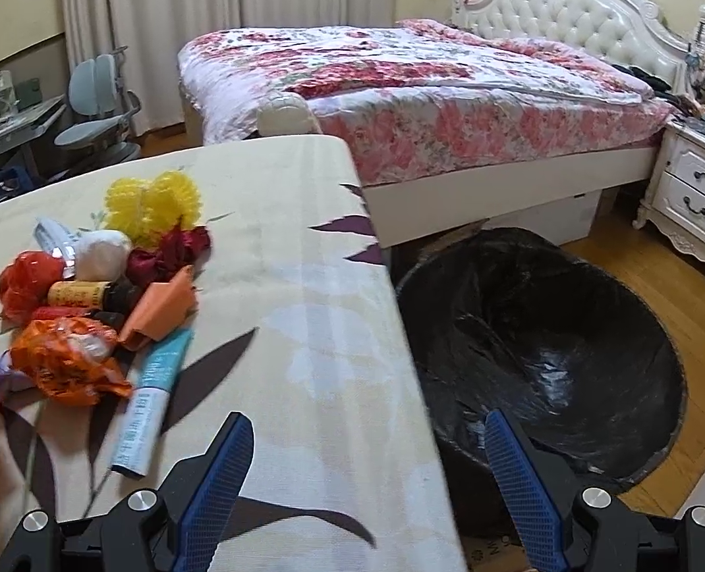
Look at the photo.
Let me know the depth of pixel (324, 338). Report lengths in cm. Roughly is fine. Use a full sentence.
Looking through the camera, pixel (324, 338) is about 21 cm away.
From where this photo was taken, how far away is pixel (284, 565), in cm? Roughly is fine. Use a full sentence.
The distance between the lens and pixel (284, 565) is 12 cm.
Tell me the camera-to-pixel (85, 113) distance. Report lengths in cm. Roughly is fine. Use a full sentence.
Pixel (85, 113) appears at a camera distance of 199 cm.
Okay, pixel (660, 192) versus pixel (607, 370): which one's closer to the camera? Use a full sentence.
For pixel (660, 192) versus pixel (607, 370), closer to the camera is pixel (607, 370).
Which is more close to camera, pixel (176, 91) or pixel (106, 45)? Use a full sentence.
Of pixel (176, 91) and pixel (106, 45), the shallower in depth is pixel (106, 45).
